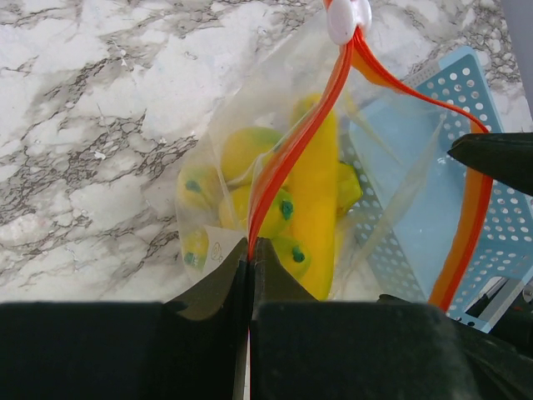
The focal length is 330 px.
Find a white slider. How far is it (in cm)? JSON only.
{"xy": [346, 14], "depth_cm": 11.5}
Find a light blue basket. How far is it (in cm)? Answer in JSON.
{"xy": [454, 79], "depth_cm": 40.6}
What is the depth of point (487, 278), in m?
0.428
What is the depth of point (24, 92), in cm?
26.0
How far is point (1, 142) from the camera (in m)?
0.253
